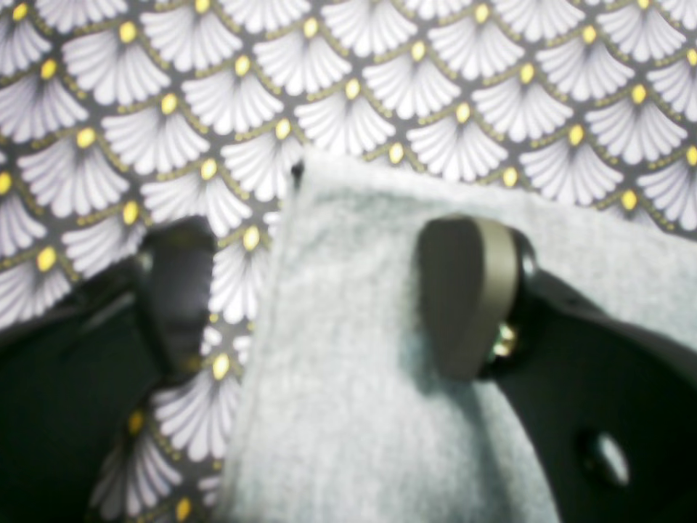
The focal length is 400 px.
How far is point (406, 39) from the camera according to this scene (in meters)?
0.14

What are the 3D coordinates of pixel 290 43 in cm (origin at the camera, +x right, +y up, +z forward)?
(-2.0, 7.5, 13.5)

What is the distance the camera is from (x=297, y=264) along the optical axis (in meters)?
0.12

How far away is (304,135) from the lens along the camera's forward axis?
13.0 cm

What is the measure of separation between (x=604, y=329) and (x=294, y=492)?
0.288 feet

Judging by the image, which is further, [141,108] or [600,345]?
[141,108]

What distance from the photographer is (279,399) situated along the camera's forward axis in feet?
0.36

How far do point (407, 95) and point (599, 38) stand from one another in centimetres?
7.3

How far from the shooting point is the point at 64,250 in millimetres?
116

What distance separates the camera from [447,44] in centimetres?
14.0

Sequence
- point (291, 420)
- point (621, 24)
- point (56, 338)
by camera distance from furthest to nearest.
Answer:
point (621, 24), point (291, 420), point (56, 338)

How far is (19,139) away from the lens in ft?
0.39

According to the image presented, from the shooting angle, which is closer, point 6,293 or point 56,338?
point 56,338

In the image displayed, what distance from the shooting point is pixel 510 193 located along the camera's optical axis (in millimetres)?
129

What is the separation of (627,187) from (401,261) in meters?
0.08

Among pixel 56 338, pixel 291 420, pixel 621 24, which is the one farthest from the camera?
pixel 621 24

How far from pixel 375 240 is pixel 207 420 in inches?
2.87

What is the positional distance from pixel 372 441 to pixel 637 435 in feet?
0.22

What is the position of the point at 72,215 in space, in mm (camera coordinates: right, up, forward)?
(-87, 14, 118)

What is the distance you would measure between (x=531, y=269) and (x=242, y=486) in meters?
0.09

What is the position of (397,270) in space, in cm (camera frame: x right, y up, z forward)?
(1.5, -0.3, 12.0)

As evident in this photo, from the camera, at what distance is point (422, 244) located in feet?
0.39

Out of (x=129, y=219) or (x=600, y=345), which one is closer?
(x=600, y=345)
